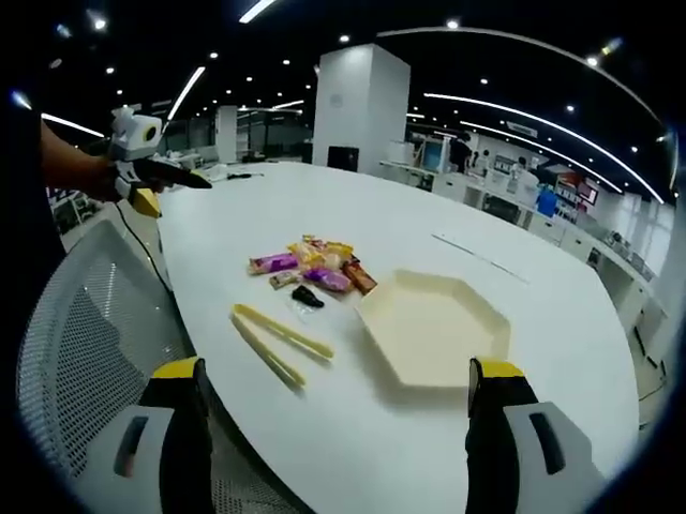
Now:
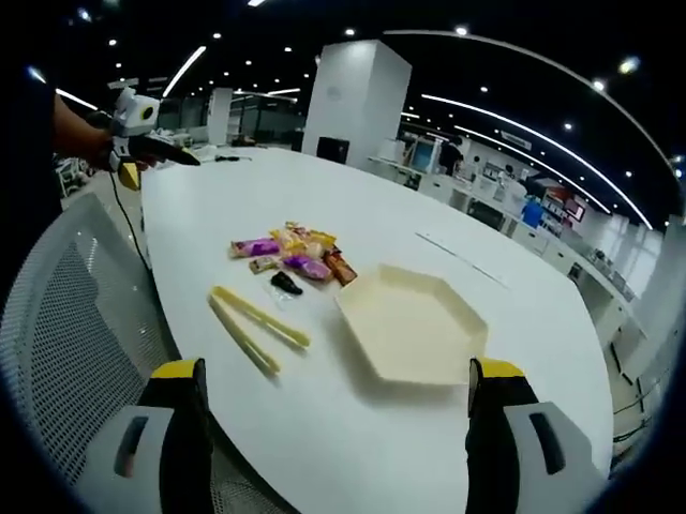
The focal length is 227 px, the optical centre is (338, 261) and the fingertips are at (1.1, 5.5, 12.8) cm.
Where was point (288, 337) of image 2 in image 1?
[311, 349]
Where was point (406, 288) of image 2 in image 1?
[425, 292]
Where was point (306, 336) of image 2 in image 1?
[329, 348]
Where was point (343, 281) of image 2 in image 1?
[363, 290]
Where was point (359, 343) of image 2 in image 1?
[381, 351]
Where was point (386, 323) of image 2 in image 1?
[407, 329]
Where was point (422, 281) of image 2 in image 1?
[441, 283]
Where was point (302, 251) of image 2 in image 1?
[321, 263]
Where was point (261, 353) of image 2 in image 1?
[285, 367]
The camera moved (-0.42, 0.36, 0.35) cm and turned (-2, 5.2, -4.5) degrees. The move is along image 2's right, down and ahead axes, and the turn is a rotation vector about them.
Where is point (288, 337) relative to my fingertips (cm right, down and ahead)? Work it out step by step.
Same point in image 1: (311, 349)
Lens distortion: small
With the camera's turn undone = (311, 349) rotated by (2, -5.2, 4.5) degrees = (284, 338)
Parallax in x = 284 - 288 = -4 px, too small to triangulate
Depth by eye ≈ 23.6 cm
Right of the camera ≈ -5.5 cm
Down from the camera ≈ 8.3 cm
Offset = (right, down, depth) - fingertips = (-5.5, 8.3, 23.6) - (1.1, 5.5, 12.8) = (-6.6, 2.8, 10.8) cm
If I closed now, would that point be between the fingertips? no
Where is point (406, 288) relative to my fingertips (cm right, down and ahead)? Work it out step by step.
Same point in image 1: (425, 292)
Lens distortion: small
With the camera's turn undone = (425, 292) rotated by (2, -5.2, 4.5) degrees = (400, 289)
Parallax in x = 400 - 406 = -6 px, too small to triangulate
Depth by eye ≈ 34.7 cm
Right of the camera ≈ 10.8 cm
Down from the camera ≈ 4.2 cm
Offset = (right, down, depth) - fingertips = (10.8, 4.2, 34.7) - (1.1, 5.5, 12.8) = (9.7, -1.3, 21.9) cm
If I closed now, would that point be between the fingertips? no
